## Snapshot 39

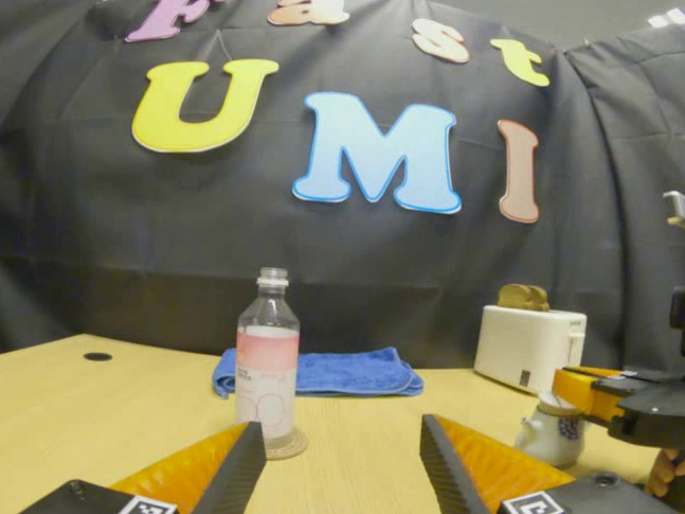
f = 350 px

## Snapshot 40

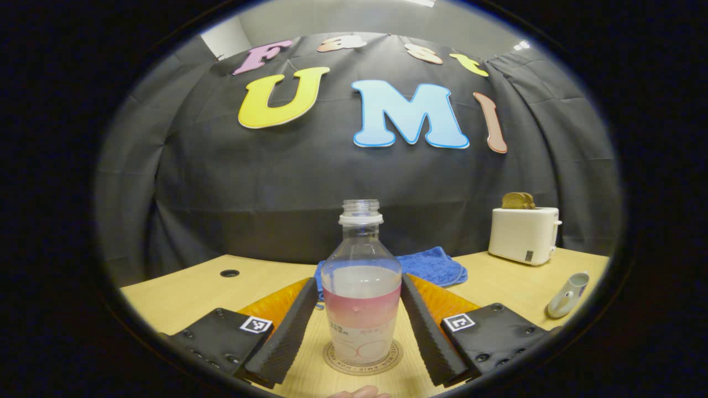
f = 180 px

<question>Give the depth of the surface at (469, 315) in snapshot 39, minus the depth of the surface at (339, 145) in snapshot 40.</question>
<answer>25.5 cm</answer>
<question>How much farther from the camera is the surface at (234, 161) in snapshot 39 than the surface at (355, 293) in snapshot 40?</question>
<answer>58.6 cm</answer>
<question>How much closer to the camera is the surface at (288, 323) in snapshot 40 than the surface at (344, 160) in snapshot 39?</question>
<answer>65.5 cm</answer>
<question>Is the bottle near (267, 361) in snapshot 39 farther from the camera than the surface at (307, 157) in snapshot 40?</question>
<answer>No</answer>
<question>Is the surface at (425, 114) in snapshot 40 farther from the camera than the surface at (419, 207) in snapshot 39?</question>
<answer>No</answer>
